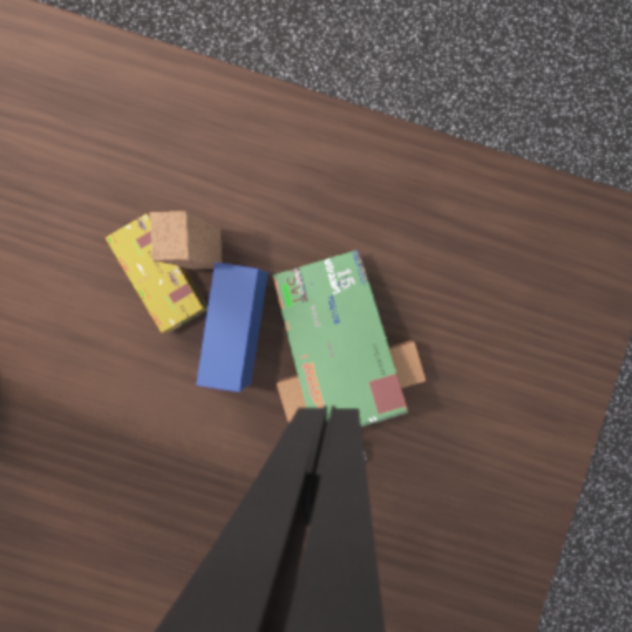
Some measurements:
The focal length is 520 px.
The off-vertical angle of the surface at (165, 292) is 90 degrees.
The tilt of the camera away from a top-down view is 5 degrees.
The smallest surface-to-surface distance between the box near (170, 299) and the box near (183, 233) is 5mm.
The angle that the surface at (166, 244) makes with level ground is 0 degrees.
